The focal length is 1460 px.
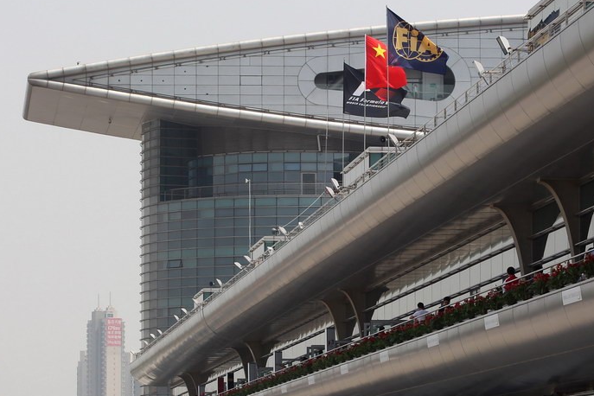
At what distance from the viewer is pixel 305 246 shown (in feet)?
165

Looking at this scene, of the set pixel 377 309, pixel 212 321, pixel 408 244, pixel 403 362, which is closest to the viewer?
pixel 403 362

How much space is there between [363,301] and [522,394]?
1763 cm

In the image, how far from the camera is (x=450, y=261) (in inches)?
1888

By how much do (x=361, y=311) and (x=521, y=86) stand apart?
28.4 m

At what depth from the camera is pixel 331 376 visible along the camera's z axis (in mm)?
45951

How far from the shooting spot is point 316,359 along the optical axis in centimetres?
5069

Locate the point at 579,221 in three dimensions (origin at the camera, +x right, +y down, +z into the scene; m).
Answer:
(7.17, 0.60, 36.85)

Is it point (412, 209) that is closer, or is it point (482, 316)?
point (482, 316)

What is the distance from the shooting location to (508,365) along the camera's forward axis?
33919 millimetres

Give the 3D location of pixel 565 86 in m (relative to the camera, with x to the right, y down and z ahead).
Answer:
(5.41, -2.24, 29.29)

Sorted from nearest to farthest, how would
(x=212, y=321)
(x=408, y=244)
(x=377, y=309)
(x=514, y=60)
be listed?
(x=514, y=60) < (x=408, y=244) < (x=377, y=309) < (x=212, y=321)

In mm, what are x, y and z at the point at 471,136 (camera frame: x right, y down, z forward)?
(4099, -1452, 34240)

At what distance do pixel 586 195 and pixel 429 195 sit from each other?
4529 mm

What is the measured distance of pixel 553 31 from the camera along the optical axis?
103 feet

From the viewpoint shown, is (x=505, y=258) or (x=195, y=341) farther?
(x=195, y=341)

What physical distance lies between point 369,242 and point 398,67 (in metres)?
5.64

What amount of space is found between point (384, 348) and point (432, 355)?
15.7ft

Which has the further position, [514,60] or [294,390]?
[294,390]

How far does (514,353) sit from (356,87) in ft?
90.9

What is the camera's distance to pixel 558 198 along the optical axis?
36725mm

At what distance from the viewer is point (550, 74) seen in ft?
96.9

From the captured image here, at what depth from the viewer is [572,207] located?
3696cm
